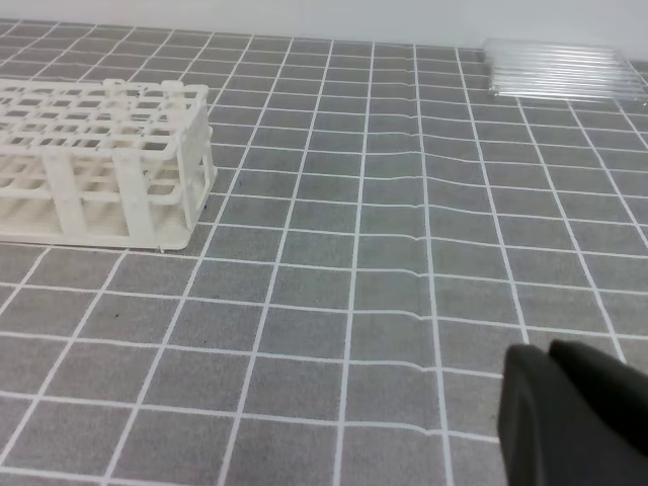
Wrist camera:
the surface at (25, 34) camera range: 687 millimetres
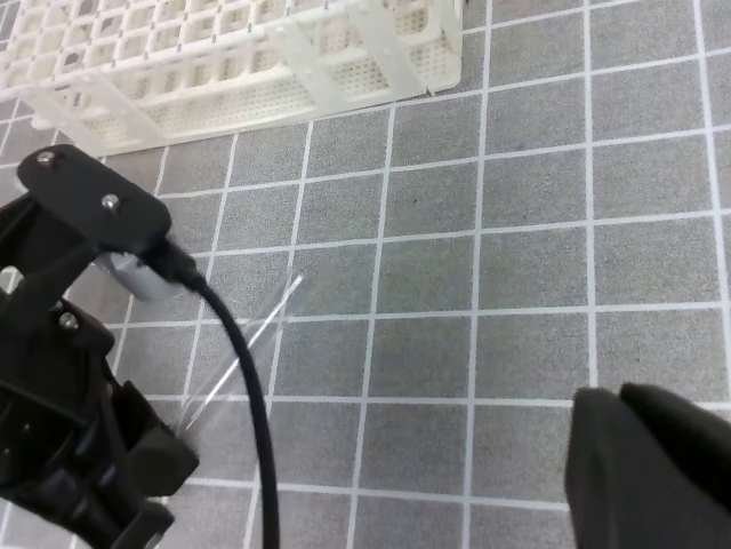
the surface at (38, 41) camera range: 378 millimetres
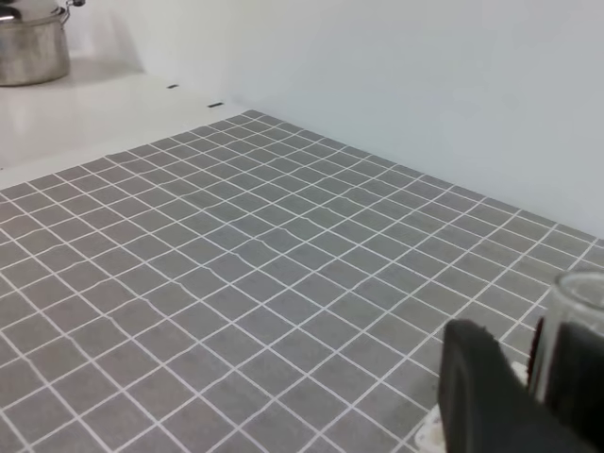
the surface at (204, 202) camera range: 731 millimetres
